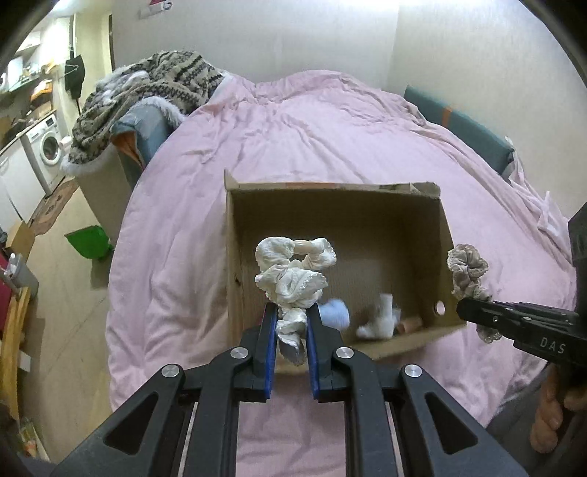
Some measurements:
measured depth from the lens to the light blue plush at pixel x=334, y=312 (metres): 0.224
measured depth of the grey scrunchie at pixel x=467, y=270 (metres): 0.140
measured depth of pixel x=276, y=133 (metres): 0.721
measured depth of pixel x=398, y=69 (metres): 1.216
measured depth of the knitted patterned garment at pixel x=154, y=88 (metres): 0.418
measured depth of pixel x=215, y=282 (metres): 0.315
